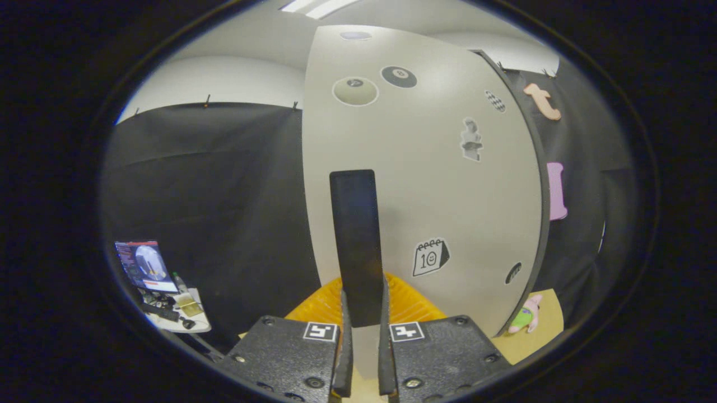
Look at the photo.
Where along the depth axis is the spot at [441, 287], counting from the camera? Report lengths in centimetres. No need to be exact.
17 centimetres
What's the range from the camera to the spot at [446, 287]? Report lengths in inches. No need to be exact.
7 inches
